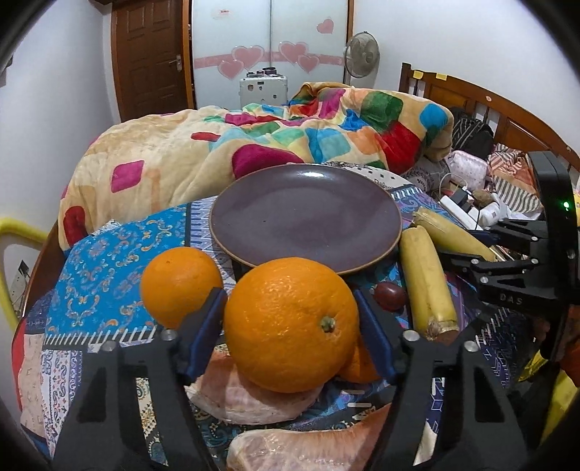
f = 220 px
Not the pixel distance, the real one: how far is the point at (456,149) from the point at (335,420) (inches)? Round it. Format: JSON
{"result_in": 45}

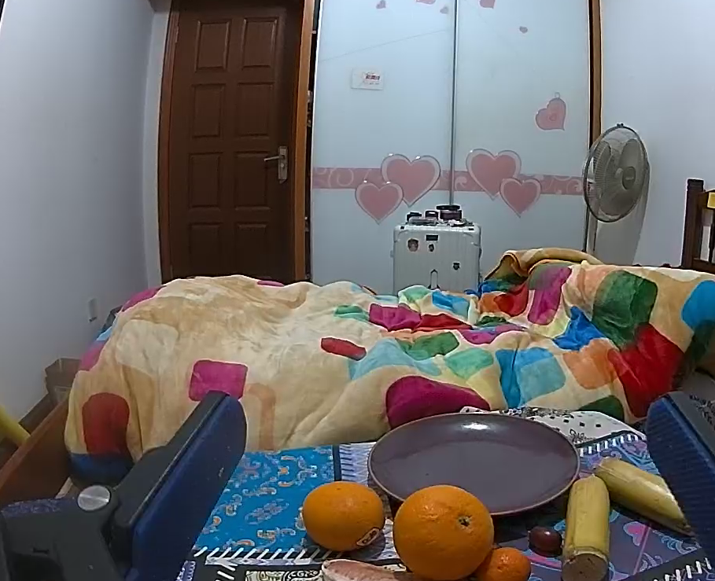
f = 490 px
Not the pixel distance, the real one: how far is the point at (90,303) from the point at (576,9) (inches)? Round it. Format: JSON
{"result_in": 113}

